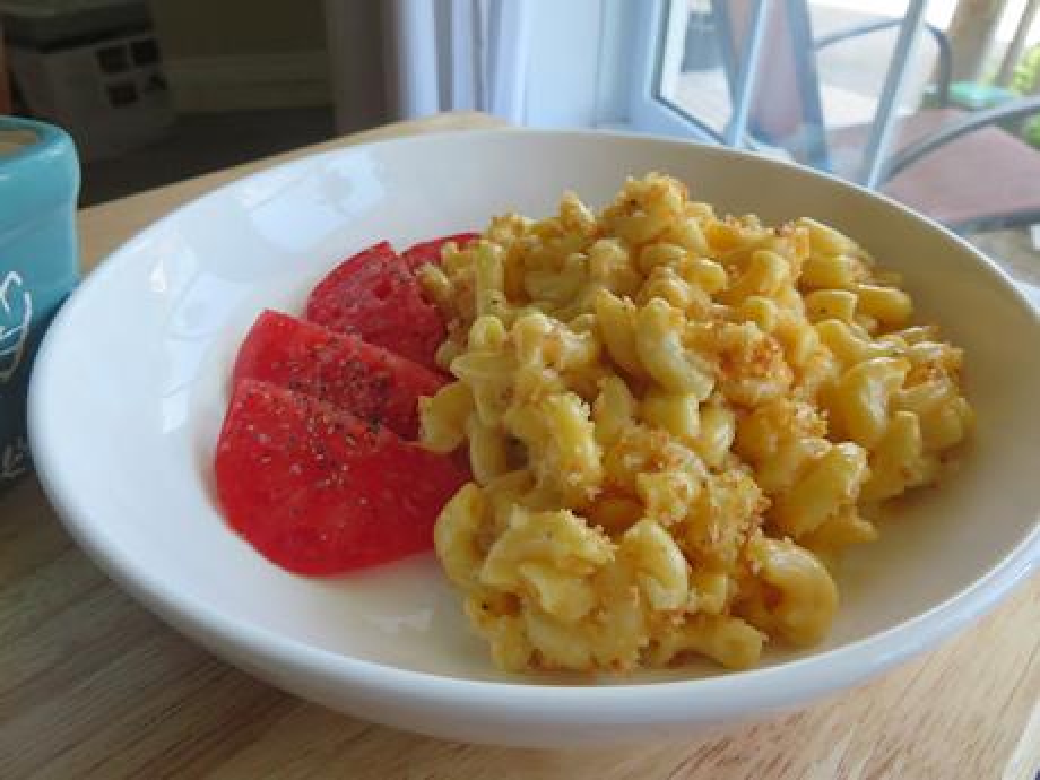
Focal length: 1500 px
The distance from the tomato slice at x=324, y=482 to the spot at pixel x=301, y=365 is 42 mm.
From the viewpoint of this photo, the tomato slice at x=324, y=482 is 340 mm away.
From the viewpoint of this photo, the spot at pixel x=900, y=512 is 340 mm away.
Judging by eye, the spot at pixel x=806, y=371 is 338 mm from the camera.
As the crow flies, the spot at pixel x=900, y=512 to the spot at pixel x=552, y=541 is 90 mm.
